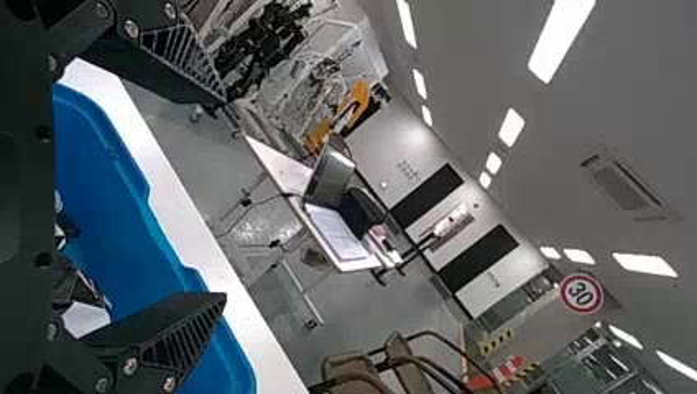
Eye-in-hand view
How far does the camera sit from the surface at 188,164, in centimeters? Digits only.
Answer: 243.5
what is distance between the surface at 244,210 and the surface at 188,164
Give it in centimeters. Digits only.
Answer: 50.2
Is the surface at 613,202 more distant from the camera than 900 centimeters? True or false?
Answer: false
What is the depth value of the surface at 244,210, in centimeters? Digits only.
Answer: 264.4
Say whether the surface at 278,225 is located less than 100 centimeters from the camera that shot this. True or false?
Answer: false
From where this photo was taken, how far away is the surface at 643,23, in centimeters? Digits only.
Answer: 216.6
